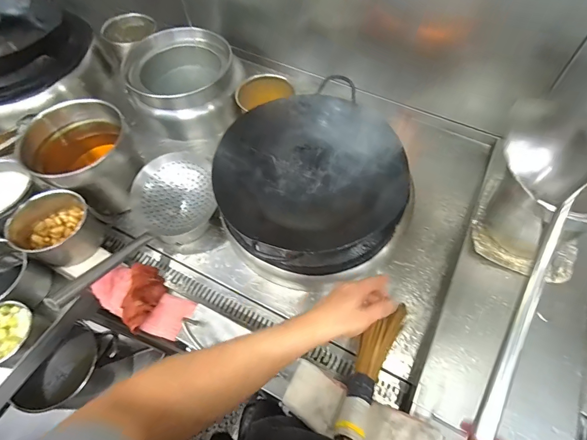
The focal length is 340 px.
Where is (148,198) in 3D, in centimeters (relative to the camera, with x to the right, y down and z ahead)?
(-38.5, -5.7, 94.4)

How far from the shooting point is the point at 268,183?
2.711ft

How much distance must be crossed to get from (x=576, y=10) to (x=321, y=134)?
624 millimetres

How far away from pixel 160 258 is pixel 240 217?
12.10 inches

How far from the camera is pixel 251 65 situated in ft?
4.106

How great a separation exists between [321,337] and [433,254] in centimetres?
54.0

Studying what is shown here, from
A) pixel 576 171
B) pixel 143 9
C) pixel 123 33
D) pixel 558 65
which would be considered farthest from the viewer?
pixel 143 9

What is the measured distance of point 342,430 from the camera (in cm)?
54.4

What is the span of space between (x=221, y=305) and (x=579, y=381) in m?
0.774

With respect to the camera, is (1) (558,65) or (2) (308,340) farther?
(1) (558,65)

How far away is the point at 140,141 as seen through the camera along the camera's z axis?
3.695 feet

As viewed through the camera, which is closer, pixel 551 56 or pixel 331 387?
pixel 331 387

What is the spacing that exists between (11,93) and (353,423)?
1.307 meters

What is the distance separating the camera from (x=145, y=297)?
741mm

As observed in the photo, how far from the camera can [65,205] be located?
0.863 metres

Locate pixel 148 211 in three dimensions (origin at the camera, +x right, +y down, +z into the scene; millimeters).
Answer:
(-378, -23, 923)

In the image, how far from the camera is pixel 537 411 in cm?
60.9

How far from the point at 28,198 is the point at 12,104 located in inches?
20.12

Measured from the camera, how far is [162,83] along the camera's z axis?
1127 millimetres

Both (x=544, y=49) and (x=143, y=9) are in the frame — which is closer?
(x=544, y=49)

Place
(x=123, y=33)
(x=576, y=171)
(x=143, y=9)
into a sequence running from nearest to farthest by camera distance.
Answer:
(x=576, y=171) → (x=123, y=33) → (x=143, y=9)

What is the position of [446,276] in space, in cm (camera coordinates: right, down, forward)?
(38.0, 14.1, 80.5)

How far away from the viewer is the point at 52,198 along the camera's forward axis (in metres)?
0.837
